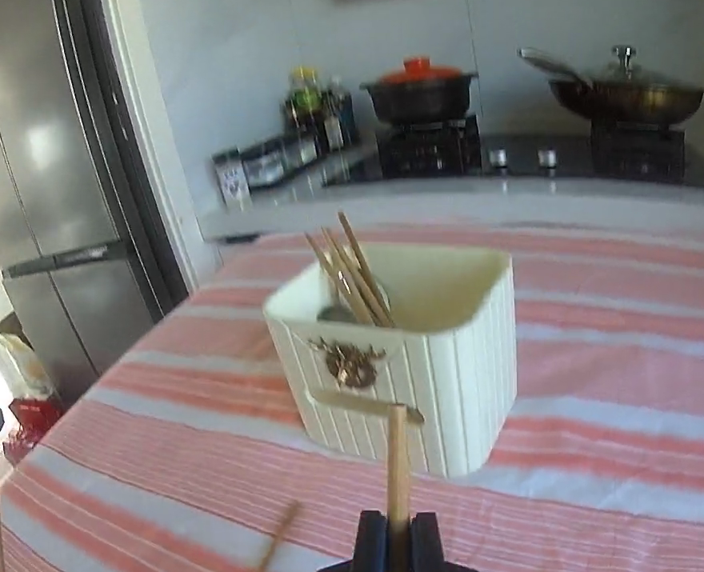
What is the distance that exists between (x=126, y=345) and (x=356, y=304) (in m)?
1.028

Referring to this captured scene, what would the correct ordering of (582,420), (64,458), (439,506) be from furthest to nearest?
(64,458) > (582,420) > (439,506)

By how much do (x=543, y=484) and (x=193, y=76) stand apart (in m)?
0.999

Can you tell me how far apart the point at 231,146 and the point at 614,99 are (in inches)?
31.18

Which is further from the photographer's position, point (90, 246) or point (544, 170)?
point (90, 246)

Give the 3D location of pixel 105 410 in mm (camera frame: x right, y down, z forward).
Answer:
(-290, 130, 508)

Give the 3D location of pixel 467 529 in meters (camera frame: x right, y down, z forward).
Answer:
(0.075, 0.157, 0.285)

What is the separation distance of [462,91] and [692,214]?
0.533 metres

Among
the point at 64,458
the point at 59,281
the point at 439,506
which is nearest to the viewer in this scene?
the point at 439,506

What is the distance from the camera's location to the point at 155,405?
496 mm

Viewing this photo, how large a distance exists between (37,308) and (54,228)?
0.412 m

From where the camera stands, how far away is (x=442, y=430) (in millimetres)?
309

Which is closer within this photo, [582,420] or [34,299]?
[582,420]

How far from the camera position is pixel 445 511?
302 millimetres

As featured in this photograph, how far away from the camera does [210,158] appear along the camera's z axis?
101.5 centimetres

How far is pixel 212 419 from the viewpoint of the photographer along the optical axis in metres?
0.452

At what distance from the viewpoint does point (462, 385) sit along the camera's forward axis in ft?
0.961

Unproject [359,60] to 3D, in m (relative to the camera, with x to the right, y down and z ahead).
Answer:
(0.009, -0.633, 1.267)

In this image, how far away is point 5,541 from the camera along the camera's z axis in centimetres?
34.9

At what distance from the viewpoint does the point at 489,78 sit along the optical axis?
1159mm

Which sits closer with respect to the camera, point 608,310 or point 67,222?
point 608,310

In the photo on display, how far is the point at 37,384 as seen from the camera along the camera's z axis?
176.5 centimetres

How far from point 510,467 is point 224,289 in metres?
0.532
